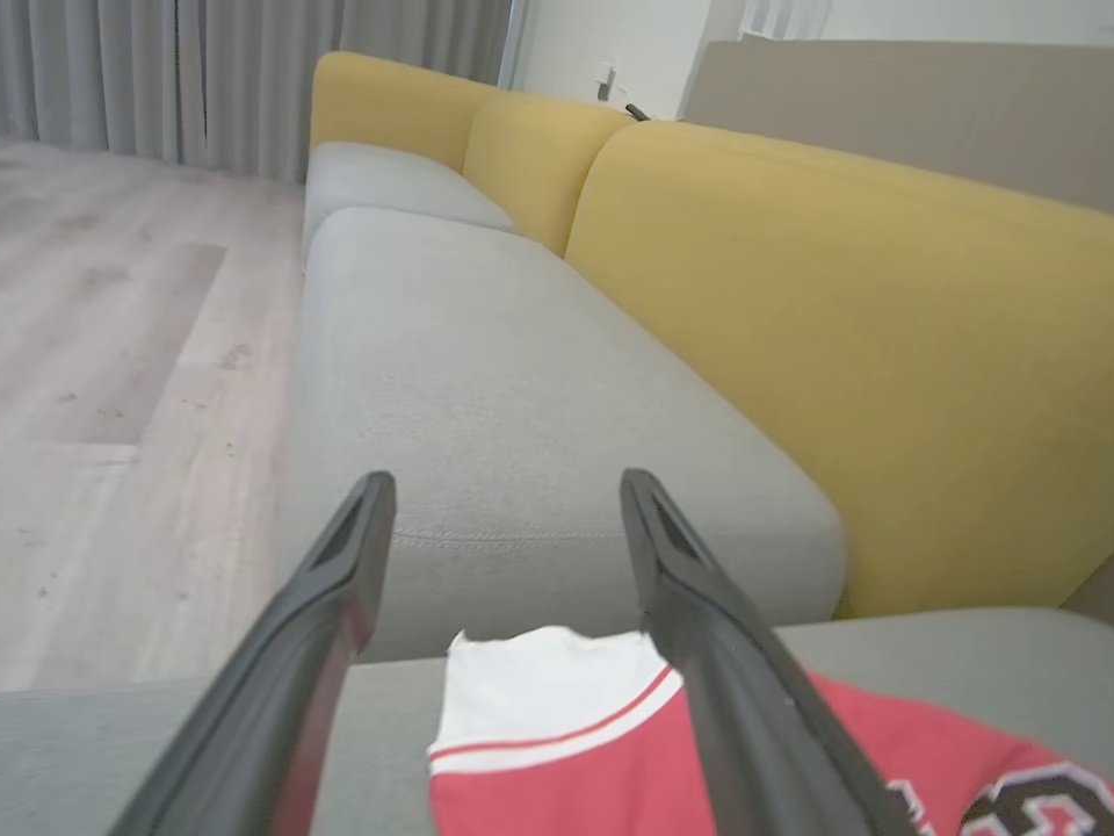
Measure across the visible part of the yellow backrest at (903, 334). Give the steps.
Physical span: about 50.4 cm
Opposite edges: (847, 587), (940, 175)
Apparent span = sqrt((940 - 847)^2 + (587 - 175)^2) = 422 px
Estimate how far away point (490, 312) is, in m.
0.787
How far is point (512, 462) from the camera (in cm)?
49.8
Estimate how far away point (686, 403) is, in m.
0.695
